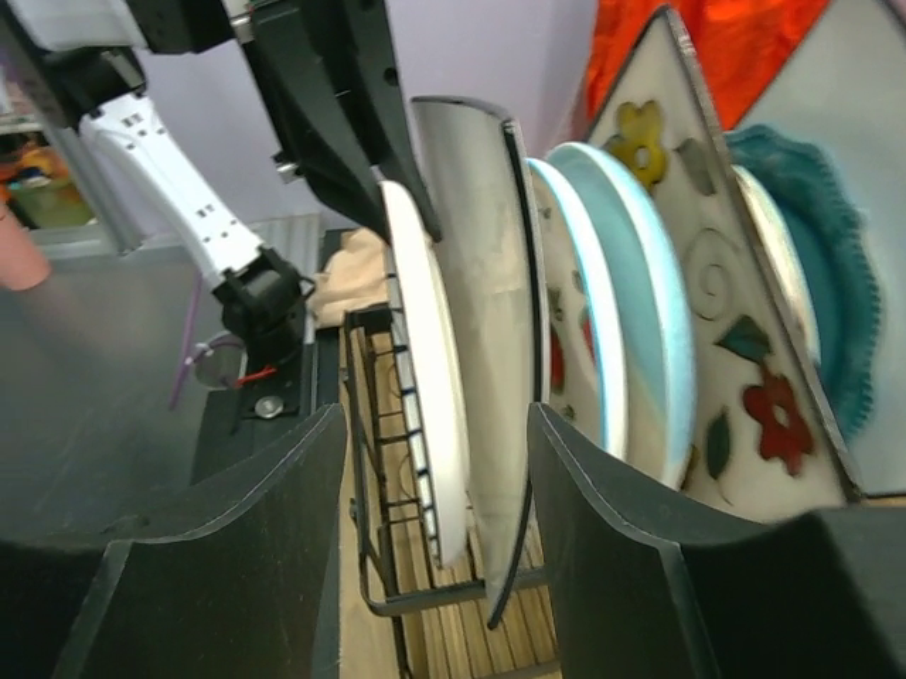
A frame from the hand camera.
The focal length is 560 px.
Input: To centre the pale blue round plate at (646, 275) in the shot, which way should the camera pan, left or right?
Output: Right
Input: If the photo were flipped horizontally, which side would the teal scalloped plate at (794, 170) be on, right or left?
Output: Left
